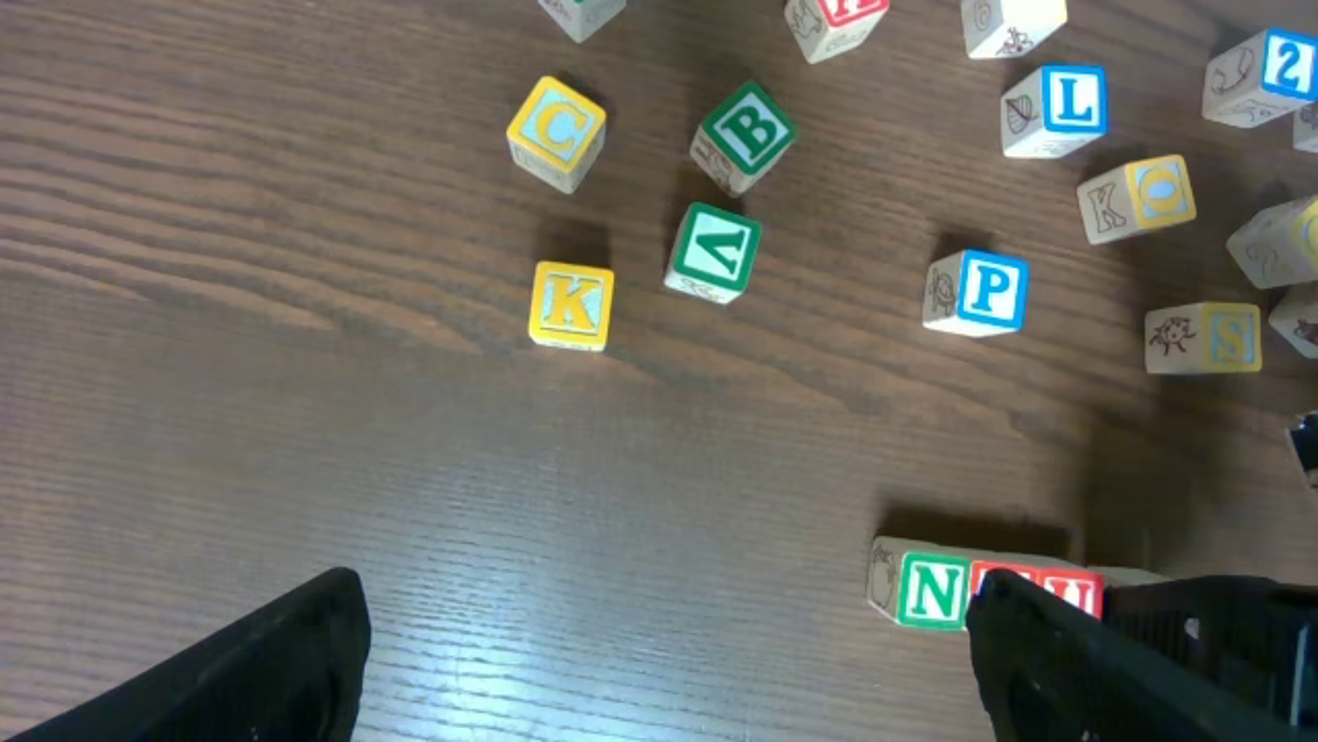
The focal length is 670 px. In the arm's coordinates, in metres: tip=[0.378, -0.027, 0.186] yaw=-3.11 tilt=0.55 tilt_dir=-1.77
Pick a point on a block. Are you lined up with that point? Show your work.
Block: pixel (1261, 81)
Going straight down, the gripper lands at: (599, 485)
Error right in the image ≈ 0.294 m
Error up in the image ≈ 0.183 m
Image right, in the arm's axes = (cos(yaw), sin(yaw)) = (cos(-3.11), sin(-3.11)) = (-1.000, -0.032)
Image up, in the arm's axes = (-sin(yaw), cos(yaw)) = (0.032, -1.000)
Move = error right * image right + error up * image up = 0.294 * (-1.000, -0.032) + 0.183 * (0.032, -1.000) = (-0.288, -0.192) m
Target = tip + move = (0.378, -0.027) + (-0.288, -0.192) = (0.090, -0.219) m
Distance to move = sqrt((-0.288)^2 + (-0.192)^2) = 0.346 m
Lined up (within 0.02 m)? 0.346 >= 0.02, so no
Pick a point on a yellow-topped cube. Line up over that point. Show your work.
Yellow-topped cube: pixel (573, 287)
Going straight down, the gripper lands at: (599, 485)
Error right in the image ≈ -0.013 m
Error up in the image ≈ 0.078 m
Image right, in the arm's axes = (cos(yaw), sin(yaw)) = (cos(-3.11), sin(-3.11)) = (-1.000, -0.032)
Image up, in the arm's axes = (-sin(yaw), cos(yaw)) = (0.032, -1.000)
Move = error right * image right + error up * image up = -0.013 * (-1.000, -0.032) + 0.078 * (0.032, -1.000) = (0.015, -0.078) m
Target = tip + move = (0.378, -0.027) + (0.015, -0.078) = (0.393, -0.105) m
Distance to move = sqrt(0.015^2 + (-0.078)^2) = 0.079 m
Lined up before the move (within 0.02 m)? 0.079 >= 0.02, so no
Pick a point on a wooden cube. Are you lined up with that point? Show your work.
Wooden cube: pixel (1137, 198)
Going straight down, the gripper lands at: (599, 485)
Error right in the image ≈ 0.230 m
Error up in the image ≈ 0.125 m
Image right, in the arm's axes = (cos(yaw), sin(yaw)) = (cos(-3.11), sin(-3.11)) = (-1.000, -0.032)
Image up, in the arm's axes = (-sin(yaw), cos(yaw)) = (0.032, -1.000)
Move = error right * image right + error up * image up = 0.230 * (-1.000, -0.032) + 0.125 * (0.032, -1.000) = (-0.226, -0.132) m
Target = tip + move = (0.378, -0.027) + (-0.226, -0.132) = (0.152, -0.159) m
Distance to move = sqrt((-0.226)^2 + (-0.132)^2) = 0.262 m
Lined up (within 0.02 m)? 0.262 >= 0.02, so no
